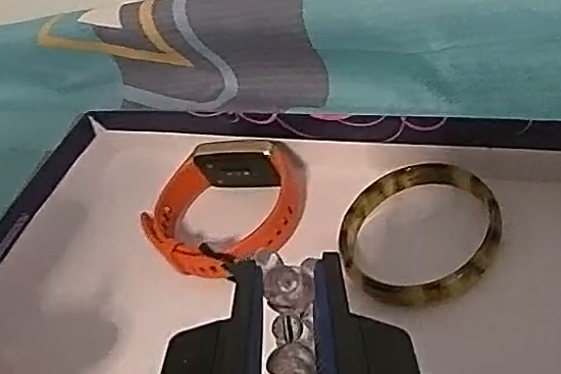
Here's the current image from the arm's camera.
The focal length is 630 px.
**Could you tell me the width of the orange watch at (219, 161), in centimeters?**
6.8 centimeters

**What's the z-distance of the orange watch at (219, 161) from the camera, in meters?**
0.280 meters

